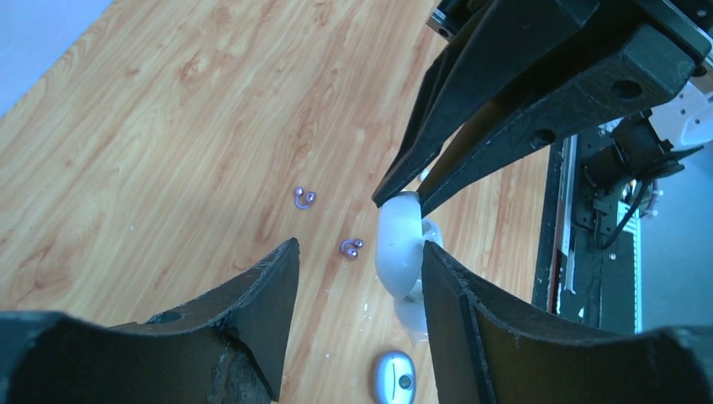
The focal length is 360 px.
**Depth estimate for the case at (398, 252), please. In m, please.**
0.145

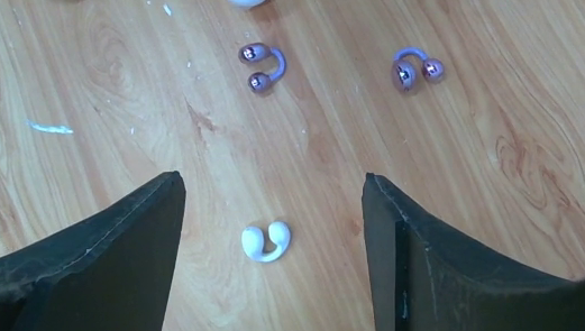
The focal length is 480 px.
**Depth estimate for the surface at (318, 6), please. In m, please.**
0.288

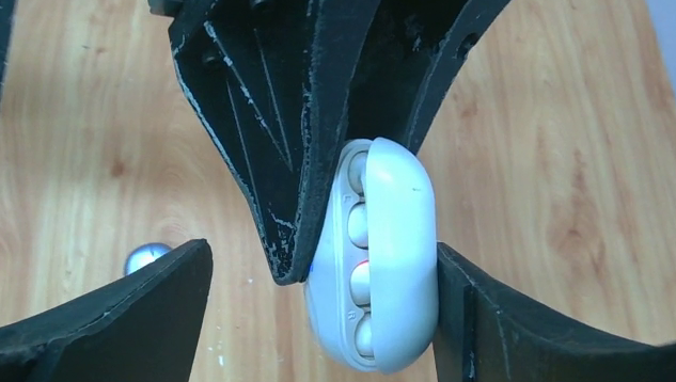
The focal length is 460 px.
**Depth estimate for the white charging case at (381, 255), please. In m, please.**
0.121

